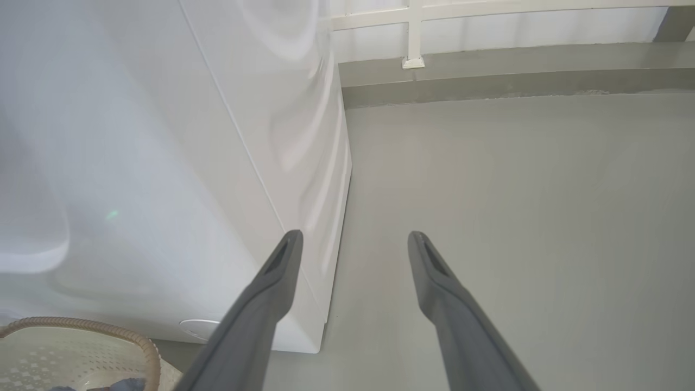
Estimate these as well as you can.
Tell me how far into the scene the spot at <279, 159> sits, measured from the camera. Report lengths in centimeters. The spot at <279, 159> sits about 22.5 cm away.
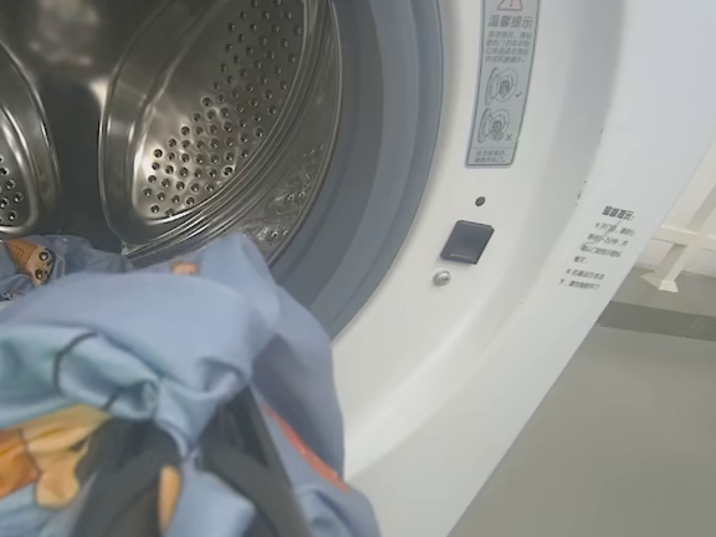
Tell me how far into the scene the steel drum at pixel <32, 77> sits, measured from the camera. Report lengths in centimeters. The steel drum at pixel <32, 77> sits about 50.8 cm away.
